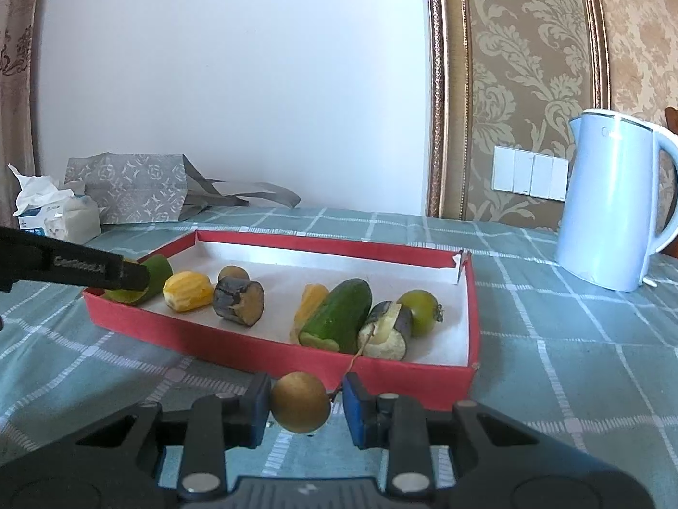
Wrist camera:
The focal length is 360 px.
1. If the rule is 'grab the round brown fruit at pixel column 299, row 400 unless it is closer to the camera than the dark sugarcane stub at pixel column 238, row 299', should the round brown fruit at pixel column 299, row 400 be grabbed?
no
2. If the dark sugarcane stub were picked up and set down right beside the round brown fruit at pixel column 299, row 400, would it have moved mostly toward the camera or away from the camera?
toward the camera
